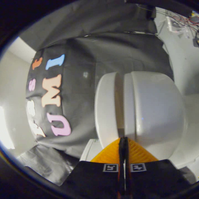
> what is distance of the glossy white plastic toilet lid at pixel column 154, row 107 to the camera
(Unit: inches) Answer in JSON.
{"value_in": 5}
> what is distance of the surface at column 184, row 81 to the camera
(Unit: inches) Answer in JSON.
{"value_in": 15}
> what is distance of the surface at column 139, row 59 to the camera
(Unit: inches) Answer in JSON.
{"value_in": 24}
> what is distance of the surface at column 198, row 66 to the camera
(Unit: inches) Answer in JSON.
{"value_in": 8}
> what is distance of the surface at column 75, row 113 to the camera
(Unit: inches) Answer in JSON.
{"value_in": 33}
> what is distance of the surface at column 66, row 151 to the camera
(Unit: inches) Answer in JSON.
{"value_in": 36}
